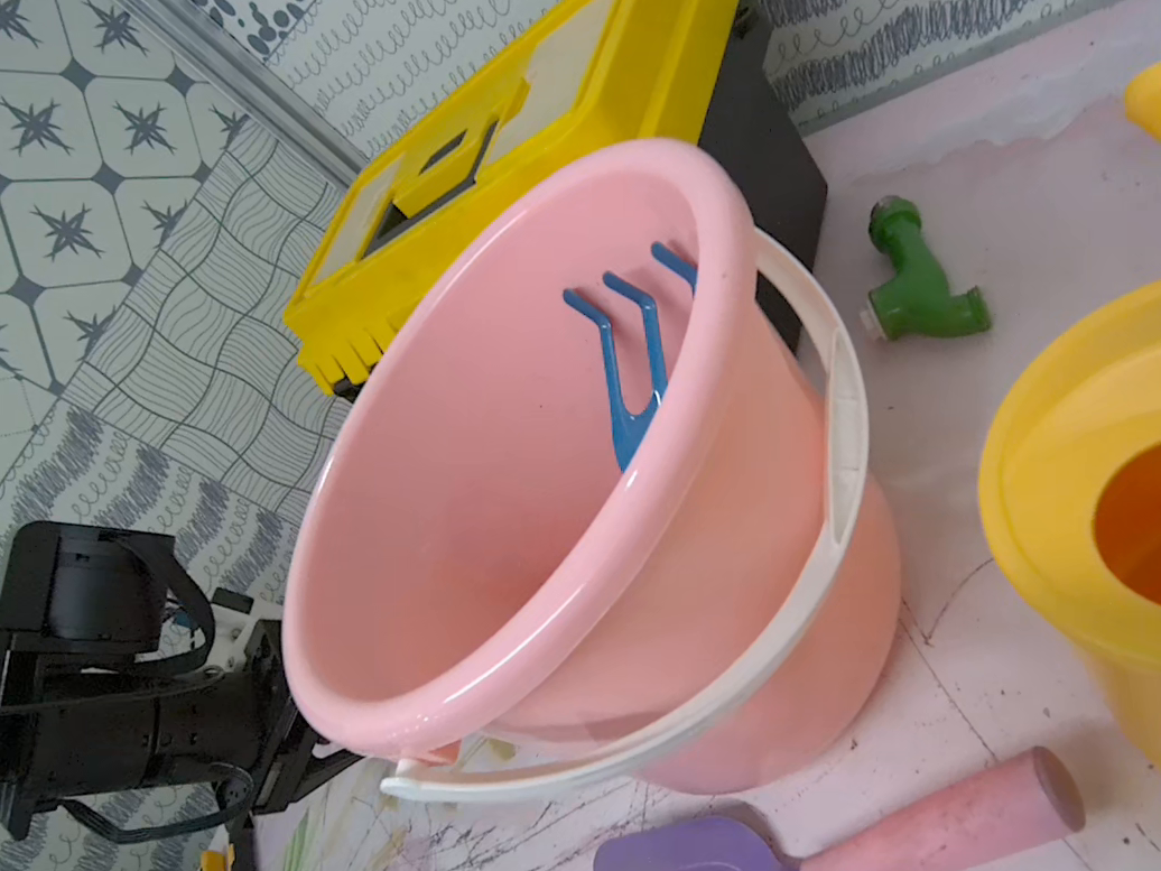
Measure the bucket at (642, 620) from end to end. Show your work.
Real size ≈ 21.4 cm
Endpoints: (578, 161), (595, 781)
Size in the image = √((595 − 578)² + (781 − 161)²) = 620 px
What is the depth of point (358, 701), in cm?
22.6
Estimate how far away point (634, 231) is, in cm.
29.7
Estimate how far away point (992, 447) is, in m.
0.197
